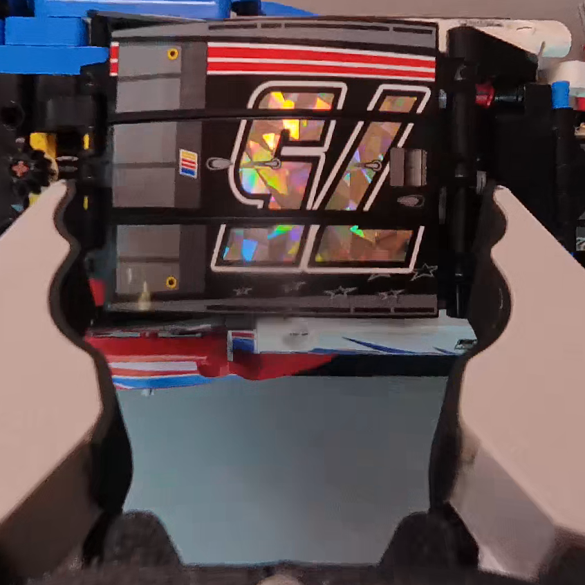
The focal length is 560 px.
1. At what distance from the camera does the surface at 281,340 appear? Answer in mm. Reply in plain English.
Its depth is about 145 mm.
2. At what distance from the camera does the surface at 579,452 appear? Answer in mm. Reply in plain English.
Its depth is about 72 mm.
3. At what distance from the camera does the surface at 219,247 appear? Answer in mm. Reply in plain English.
Its depth is about 133 mm.
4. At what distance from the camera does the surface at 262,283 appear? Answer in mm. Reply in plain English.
Its depth is about 134 mm.
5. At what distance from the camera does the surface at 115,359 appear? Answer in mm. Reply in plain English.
Its depth is about 157 mm.
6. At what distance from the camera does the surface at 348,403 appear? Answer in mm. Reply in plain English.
Its depth is about 207 mm.
